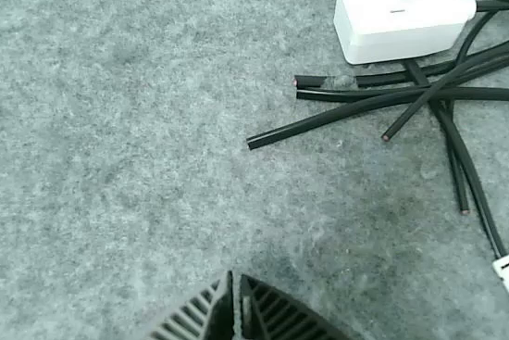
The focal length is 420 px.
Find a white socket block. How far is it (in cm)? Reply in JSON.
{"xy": [380, 24], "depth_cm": 16.7}
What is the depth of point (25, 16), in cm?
18.7
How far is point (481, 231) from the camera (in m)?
0.169
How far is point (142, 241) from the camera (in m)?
0.160
